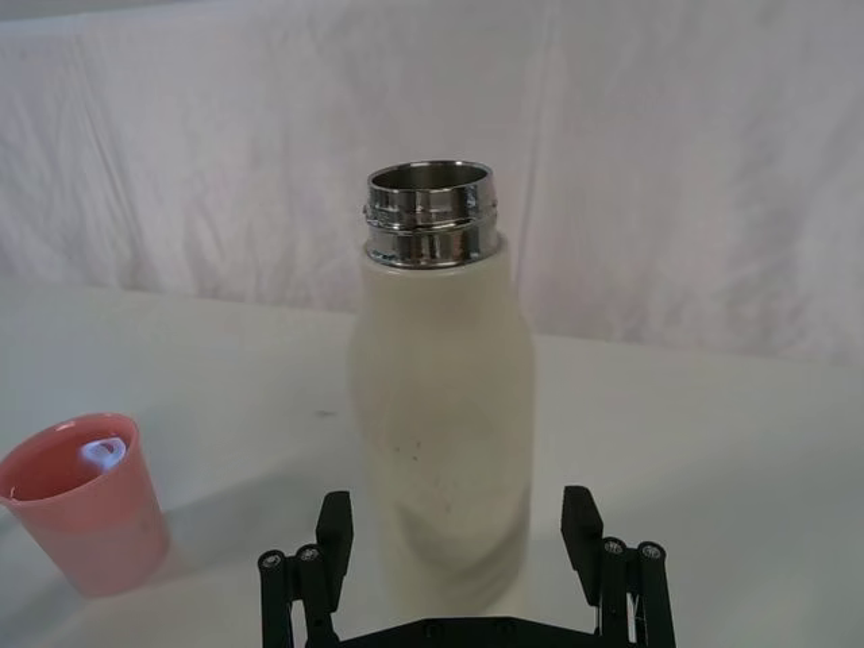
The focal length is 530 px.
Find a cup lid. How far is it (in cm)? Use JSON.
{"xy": [83, 498], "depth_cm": 25.3}
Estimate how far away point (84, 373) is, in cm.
50.0
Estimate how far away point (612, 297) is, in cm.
54.0
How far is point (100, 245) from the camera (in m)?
0.734
